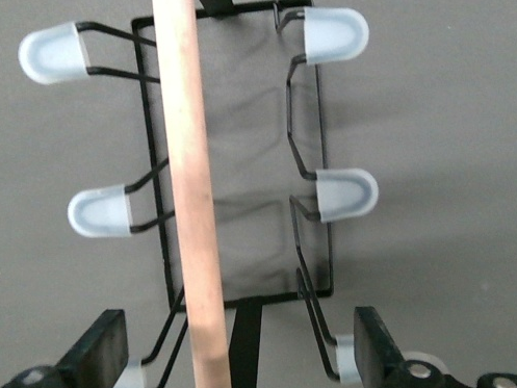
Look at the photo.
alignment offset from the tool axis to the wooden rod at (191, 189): 15 millimetres left and 62 millimetres up
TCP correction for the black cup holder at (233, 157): 16 millimetres left and 69 millimetres up
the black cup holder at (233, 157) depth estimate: 309 millimetres
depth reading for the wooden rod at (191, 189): 138 millimetres
